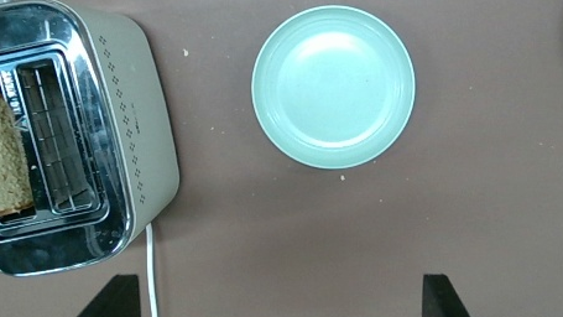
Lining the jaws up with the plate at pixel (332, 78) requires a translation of 3.3 cm to the right and 5.4 cm up.
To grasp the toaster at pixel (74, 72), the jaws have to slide left.
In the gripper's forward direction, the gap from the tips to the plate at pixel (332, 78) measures 44.2 cm.
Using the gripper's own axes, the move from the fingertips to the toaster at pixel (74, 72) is 20.1 cm to the left, 6.6 cm up and 26.3 cm forward.
